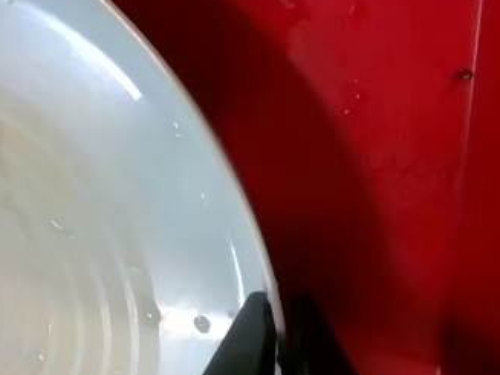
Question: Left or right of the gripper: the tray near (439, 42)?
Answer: right

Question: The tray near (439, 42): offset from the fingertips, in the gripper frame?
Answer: 2.7 cm right, 5.0 cm up, 1.1 cm forward

